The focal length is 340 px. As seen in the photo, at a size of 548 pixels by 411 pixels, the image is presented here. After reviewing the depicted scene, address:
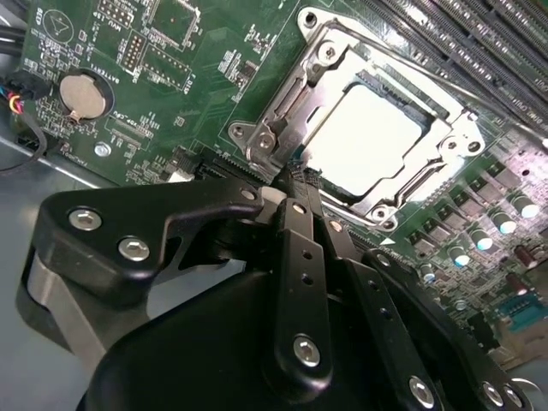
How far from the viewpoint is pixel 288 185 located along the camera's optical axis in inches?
5.46

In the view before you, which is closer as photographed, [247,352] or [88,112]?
[247,352]

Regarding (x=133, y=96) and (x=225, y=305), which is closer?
(x=225, y=305)

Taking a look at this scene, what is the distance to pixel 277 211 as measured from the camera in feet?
0.388

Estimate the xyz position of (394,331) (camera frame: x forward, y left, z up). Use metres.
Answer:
(0.078, -0.028, -0.030)

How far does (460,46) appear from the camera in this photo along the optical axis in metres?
0.131

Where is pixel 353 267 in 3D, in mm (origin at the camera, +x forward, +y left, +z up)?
(98, -23, -18)

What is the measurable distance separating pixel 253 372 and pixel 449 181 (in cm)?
14.5

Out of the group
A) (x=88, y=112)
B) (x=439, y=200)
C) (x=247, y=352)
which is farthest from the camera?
(x=439, y=200)

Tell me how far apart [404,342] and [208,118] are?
0.122 meters

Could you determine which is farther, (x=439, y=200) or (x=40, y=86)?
(x=439, y=200)

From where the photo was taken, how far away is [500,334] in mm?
212

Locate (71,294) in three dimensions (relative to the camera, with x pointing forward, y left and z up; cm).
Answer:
(6.6, 3.9, -1.8)

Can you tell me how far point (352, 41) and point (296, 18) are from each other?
2.3 cm

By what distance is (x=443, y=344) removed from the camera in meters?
0.091

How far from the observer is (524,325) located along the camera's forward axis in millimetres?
205

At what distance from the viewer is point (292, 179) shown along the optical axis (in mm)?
143

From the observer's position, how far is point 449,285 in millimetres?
207

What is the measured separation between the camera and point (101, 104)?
0.489ft

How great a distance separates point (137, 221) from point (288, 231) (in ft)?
0.137

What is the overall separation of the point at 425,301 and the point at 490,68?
0.326 feet

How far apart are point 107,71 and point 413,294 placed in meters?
0.150

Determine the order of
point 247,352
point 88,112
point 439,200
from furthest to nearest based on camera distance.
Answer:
1. point 439,200
2. point 88,112
3. point 247,352
